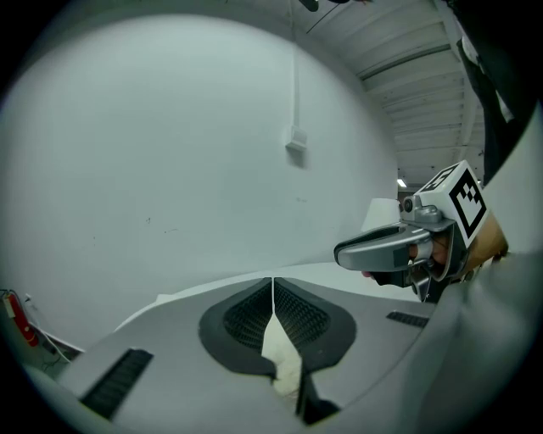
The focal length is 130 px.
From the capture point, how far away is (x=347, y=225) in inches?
30.56

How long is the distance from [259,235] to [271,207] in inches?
4.68

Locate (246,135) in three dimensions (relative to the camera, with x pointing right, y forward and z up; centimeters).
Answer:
(-9.3, 41.8, 30.1)

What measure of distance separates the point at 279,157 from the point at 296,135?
0.382 feet

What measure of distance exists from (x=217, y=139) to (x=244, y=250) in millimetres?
408

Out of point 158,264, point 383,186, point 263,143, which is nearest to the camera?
point 158,264

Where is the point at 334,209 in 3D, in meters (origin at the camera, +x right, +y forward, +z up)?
(0.360, 0.690, 0.041)

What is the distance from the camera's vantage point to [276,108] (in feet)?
1.491

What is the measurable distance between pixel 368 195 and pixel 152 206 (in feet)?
4.305

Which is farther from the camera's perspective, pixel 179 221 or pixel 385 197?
pixel 385 197

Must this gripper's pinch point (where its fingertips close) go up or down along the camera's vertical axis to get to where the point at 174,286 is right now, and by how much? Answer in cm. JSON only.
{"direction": "down", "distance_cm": 18.8}

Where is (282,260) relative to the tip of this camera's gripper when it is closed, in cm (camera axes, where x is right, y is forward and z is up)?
(3.8, 44.4, -14.3)

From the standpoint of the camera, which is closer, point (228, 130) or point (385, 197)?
point (228, 130)

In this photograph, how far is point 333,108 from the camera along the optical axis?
2.017 ft

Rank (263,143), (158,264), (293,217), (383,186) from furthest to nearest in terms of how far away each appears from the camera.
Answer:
1. (383,186)
2. (293,217)
3. (263,143)
4. (158,264)

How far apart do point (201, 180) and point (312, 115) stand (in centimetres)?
62.5

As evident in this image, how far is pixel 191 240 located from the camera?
0.375 metres

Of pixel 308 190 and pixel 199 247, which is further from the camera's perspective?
pixel 308 190

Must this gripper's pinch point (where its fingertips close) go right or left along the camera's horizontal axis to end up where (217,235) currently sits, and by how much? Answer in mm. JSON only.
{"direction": "left", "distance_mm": 193}

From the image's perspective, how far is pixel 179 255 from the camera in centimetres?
35.8

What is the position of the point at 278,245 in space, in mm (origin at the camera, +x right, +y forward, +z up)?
(29, 536, -122)

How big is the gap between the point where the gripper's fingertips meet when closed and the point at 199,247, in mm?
377

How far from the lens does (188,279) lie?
0.374m

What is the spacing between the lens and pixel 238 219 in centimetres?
44.6

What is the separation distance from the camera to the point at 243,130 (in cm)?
41.1

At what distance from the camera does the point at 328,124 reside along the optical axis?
60.6cm

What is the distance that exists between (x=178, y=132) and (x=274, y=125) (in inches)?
14.18
